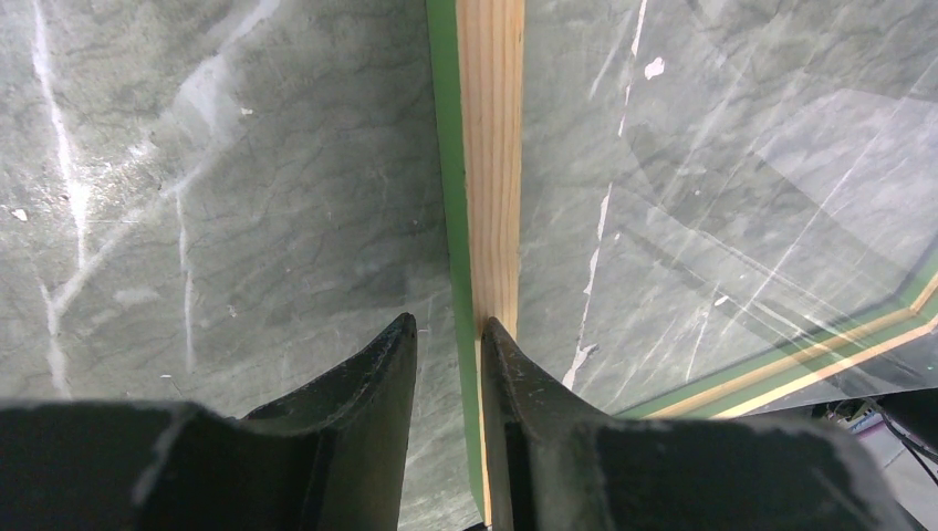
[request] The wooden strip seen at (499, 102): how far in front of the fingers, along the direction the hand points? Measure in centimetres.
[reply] About 2.5cm.
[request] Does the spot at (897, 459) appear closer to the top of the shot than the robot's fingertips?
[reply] No.
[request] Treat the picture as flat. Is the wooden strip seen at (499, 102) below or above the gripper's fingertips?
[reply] In the picture, the wooden strip seen at (499, 102) is above the gripper's fingertips.
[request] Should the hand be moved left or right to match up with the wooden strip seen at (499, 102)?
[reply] Hmm, right.
